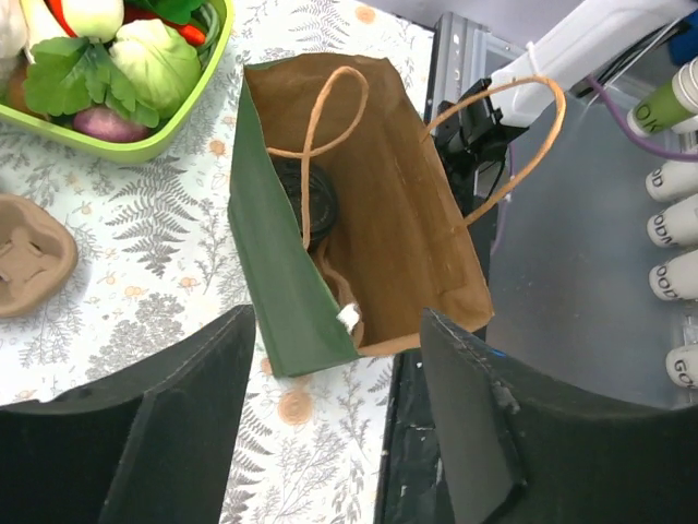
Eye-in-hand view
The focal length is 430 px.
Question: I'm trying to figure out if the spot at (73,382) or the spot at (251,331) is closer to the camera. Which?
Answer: The spot at (251,331)

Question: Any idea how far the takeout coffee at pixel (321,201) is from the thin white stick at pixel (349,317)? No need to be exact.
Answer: 17 cm

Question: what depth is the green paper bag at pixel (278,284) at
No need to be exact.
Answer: 37 cm

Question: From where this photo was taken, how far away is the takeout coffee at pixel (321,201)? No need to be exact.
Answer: 41 cm

